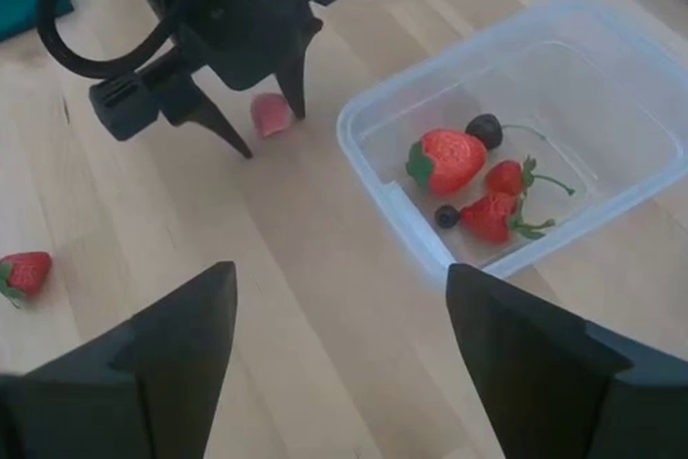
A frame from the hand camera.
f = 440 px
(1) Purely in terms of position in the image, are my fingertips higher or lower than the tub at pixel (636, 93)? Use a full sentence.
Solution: In the image, the fingertips appear lower than the tub at pixel (636, 93).
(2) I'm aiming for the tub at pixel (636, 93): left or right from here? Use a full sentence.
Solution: For alignment with the tub at pixel (636, 93), the direction of travel is right.
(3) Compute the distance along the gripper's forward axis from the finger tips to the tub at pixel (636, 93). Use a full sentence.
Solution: The along-axis distance from the fingertips to the tub at pixel (636, 93) works out to 17 centimetres.
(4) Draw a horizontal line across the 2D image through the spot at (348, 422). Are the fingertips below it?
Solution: No.
